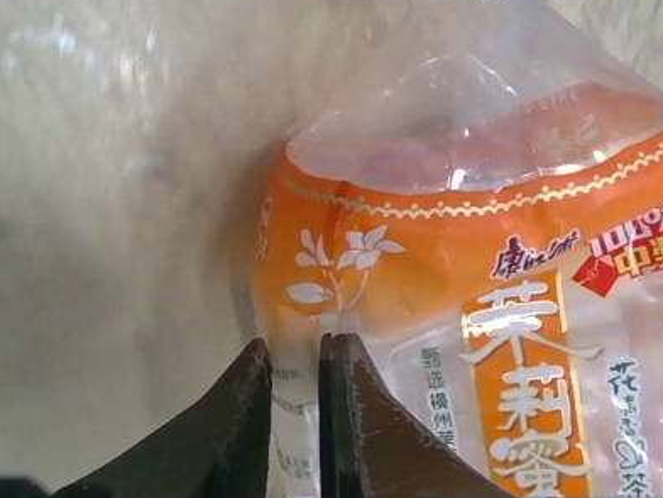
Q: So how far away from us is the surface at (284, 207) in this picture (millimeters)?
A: 147 millimeters
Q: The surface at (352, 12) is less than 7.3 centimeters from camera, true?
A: no
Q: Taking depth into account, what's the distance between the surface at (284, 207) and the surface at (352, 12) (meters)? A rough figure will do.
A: 0.05 meters
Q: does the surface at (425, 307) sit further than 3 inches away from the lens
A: yes
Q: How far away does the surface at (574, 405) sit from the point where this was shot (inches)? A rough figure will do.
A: 6 inches
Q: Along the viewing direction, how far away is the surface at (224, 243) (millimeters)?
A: 168 millimeters
